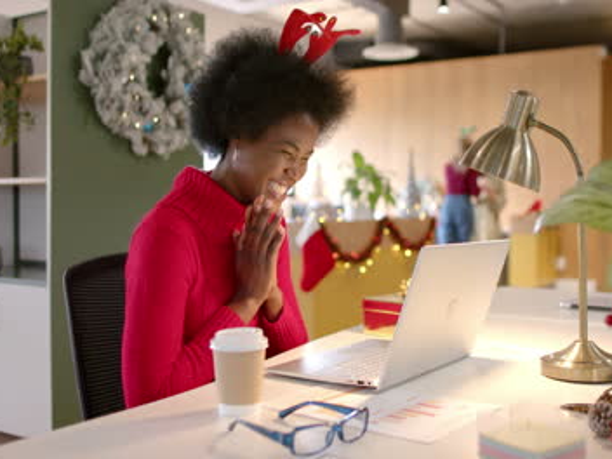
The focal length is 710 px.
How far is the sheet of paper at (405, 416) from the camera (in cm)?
101.9
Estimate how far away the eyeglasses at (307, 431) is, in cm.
88.3
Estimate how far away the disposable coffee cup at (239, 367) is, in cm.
98.6
